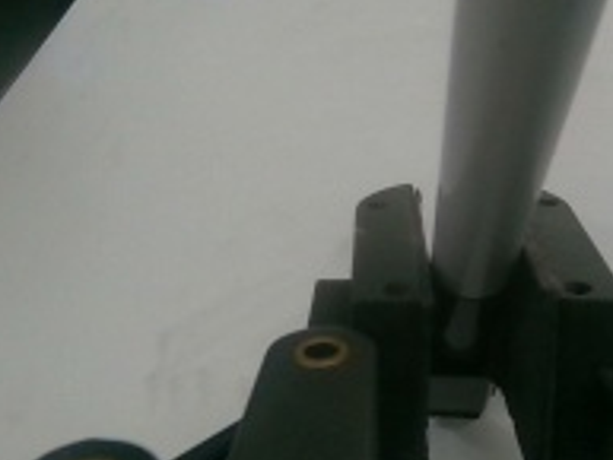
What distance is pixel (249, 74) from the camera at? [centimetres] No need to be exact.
21 cm
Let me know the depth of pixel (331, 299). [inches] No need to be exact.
3 in
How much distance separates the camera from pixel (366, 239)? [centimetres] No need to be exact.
9 cm
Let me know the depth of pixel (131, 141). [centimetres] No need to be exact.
21 cm
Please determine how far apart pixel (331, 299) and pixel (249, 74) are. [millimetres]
136 mm
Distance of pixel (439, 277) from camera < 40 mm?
No
